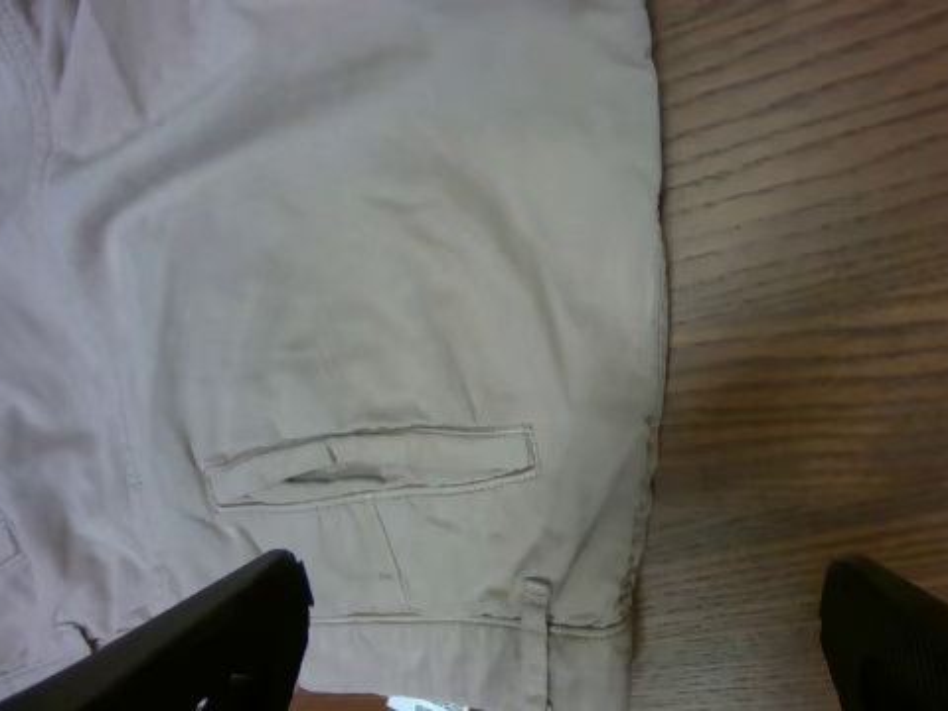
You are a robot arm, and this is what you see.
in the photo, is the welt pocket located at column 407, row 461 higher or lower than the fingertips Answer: Higher.
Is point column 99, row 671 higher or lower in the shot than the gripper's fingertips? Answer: Lower.
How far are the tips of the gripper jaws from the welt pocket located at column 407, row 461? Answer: Around 0.194 metres.
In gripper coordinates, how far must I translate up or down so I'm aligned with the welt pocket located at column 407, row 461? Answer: Down: 0.086 metres.
